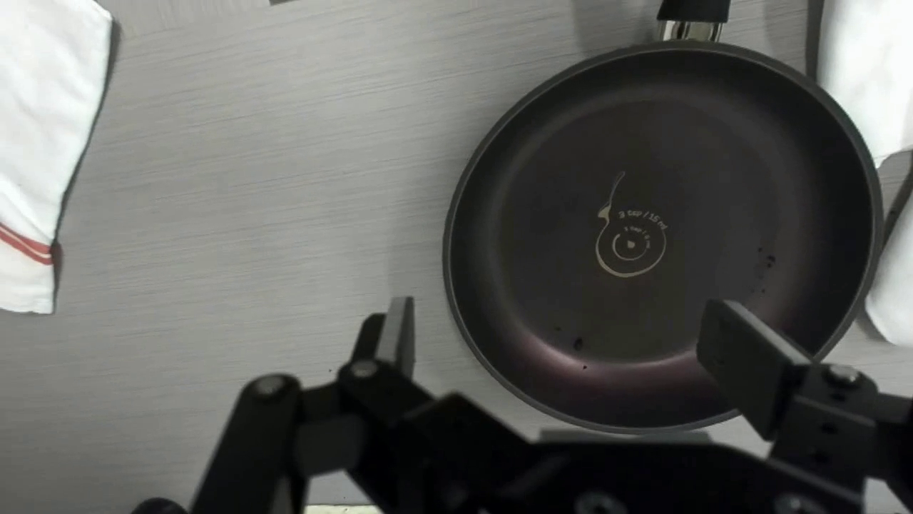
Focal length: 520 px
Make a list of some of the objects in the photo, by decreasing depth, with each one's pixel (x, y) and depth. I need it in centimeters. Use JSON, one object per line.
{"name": "black frying pan", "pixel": [590, 233], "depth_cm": 45.0}
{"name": "white cloth towel", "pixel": [54, 53], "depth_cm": 44.0}
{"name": "white cloth towel", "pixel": [866, 54], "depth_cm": 36.3}

